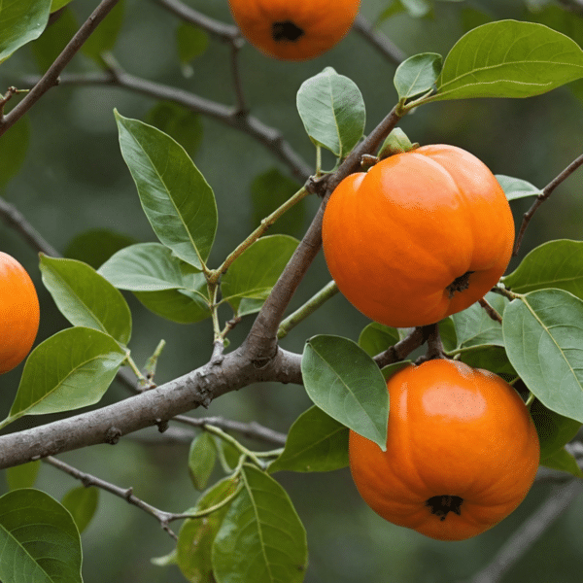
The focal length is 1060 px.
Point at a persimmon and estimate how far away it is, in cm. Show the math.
Position in the image: (418, 236)
Endpoints: (332, 275), (505, 197)
Size in the image = √((505 − 332)² + (275 − 197)²) = 190 px
Actual size ≈ 6.8 cm
Distance = focal length × actual size / size in the image = 1060 × 6.8 / 190 = 37.9 cm
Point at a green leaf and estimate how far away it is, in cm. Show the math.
Position in the image: (169, 189)
Endpoints: (117, 112), (206, 259)
Size in the image = √((206 − 117)² + (259 − 112)²) = 172 px
Actual size ≈ 7.5 cm
Distance = focal length × actual size / size in the image = 1060 × 7.5 / 172 = 46.2 cm
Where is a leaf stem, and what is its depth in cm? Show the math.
Position in the image: (257, 233)
Endpoints: (208, 280), (305, 188)
Size in the image = √((305 − 208)² + (280 − 188)²) = 134 px
Actual size ≈ 5.5 cm
Distance = focal length × actual size / size in the image = 1060 × 5.5 / 134 = 43.5 cm
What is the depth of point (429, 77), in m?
0.409
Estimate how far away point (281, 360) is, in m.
0.456
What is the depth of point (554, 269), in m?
0.452
